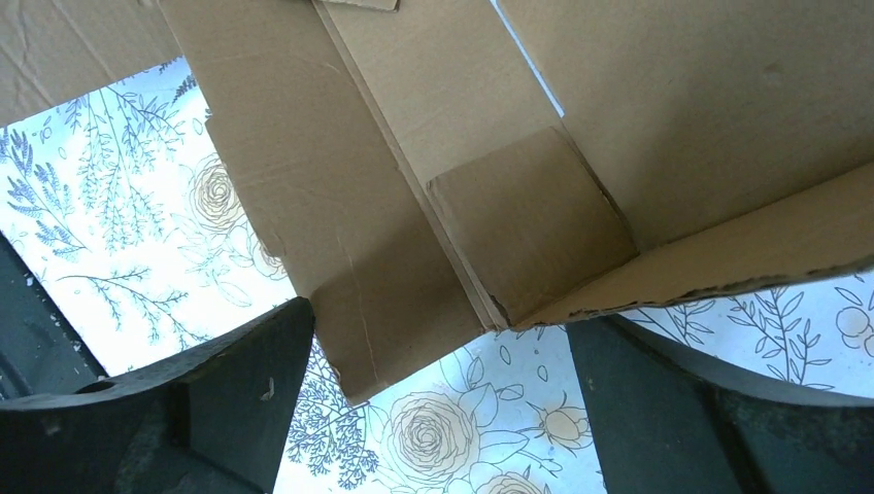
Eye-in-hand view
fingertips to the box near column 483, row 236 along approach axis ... 2.1cm
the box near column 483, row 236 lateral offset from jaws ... 1.5cm to the right
